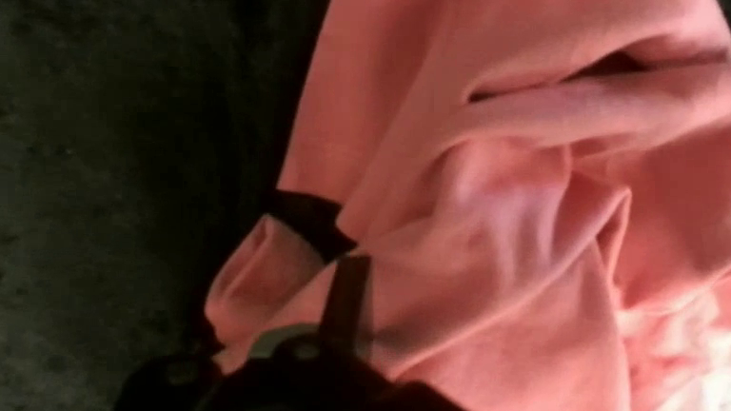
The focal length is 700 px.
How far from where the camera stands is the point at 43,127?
0.594 ft

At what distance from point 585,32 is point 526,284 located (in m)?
0.058

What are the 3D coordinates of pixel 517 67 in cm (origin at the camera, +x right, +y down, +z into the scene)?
(3.4, -3.1, 15.2)

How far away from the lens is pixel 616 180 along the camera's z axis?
0.559 ft

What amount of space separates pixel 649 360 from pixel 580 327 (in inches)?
1.63

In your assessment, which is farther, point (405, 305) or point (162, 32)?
point (162, 32)

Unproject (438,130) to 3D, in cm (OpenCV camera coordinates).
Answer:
(1.6, -1.7, 15.4)

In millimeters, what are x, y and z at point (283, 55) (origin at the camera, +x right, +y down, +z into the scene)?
(-22, -40, 187)

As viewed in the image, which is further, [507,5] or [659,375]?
[659,375]

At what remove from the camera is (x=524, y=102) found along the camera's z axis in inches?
5.97

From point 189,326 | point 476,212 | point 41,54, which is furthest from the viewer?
point 189,326

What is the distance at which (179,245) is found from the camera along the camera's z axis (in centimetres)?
19.9

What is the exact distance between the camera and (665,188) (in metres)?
0.170

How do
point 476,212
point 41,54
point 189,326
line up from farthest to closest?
point 189,326, point 41,54, point 476,212

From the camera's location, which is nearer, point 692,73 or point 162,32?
point 692,73

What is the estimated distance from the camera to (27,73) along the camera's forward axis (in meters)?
0.176

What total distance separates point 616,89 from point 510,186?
0.034 m

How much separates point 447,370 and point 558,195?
4.8 cm

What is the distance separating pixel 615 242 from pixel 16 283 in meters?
0.155

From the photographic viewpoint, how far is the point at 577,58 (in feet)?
0.499

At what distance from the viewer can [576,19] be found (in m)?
0.151

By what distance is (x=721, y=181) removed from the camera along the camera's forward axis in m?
0.164

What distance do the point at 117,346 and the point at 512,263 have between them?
0.385 feet
